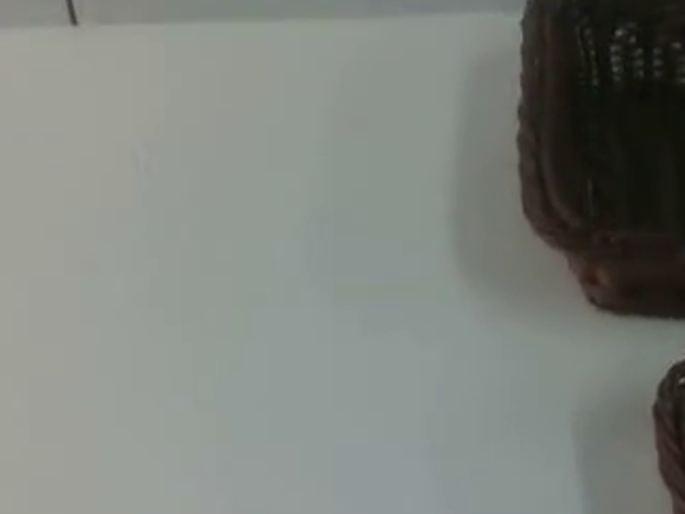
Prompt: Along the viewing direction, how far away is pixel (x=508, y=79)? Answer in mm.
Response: 698 millimetres

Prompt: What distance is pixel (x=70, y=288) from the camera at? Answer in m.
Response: 0.60 metres

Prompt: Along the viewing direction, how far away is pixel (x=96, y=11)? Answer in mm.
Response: 720 millimetres

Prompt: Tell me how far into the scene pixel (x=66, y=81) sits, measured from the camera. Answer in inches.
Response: 28 inches

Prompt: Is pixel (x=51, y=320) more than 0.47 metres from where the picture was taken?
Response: Yep

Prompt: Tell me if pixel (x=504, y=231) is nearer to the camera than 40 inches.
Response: Yep

